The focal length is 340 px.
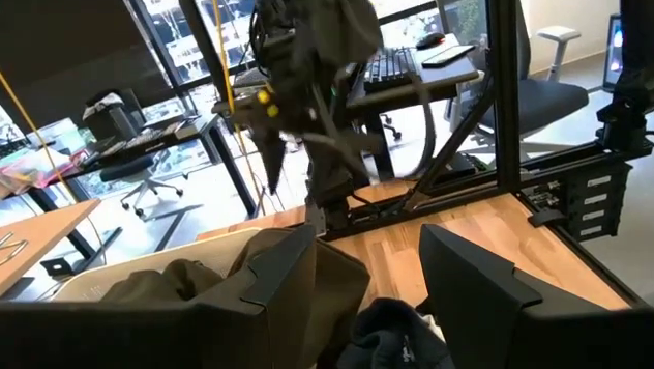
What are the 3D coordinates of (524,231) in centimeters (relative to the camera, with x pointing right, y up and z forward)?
(36.3, -8.7, 60.6)

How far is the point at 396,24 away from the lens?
132.34 inches

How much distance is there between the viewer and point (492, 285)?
64 millimetres

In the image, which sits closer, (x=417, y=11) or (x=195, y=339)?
(x=195, y=339)

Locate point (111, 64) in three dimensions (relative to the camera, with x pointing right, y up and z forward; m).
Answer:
(-2.090, 1.158, 3.255)

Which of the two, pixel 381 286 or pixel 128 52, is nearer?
pixel 381 286

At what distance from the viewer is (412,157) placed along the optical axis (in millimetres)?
2521

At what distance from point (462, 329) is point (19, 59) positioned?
14.280 feet

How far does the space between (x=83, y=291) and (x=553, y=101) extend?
2.080 m

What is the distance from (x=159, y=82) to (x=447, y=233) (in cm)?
385.2

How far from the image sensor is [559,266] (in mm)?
520

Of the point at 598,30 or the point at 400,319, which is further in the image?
the point at 598,30

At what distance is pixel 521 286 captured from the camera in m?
0.063

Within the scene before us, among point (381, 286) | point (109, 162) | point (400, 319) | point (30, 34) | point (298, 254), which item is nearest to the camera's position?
point (298, 254)

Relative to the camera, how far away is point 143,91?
133.56 inches

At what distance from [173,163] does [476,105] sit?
3435 millimetres

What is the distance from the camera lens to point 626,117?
658 millimetres

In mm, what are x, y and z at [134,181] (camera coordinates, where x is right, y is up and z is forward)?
(-1870, 25, 3256)

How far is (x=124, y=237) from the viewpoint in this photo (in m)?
2.857

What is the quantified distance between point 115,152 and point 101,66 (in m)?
1.831

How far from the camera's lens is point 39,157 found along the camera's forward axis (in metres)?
2.021

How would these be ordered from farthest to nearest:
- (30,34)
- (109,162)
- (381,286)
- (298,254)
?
(30,34) → (109,162) → (381,286) → (298,254)

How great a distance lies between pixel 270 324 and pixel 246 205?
8.437ft
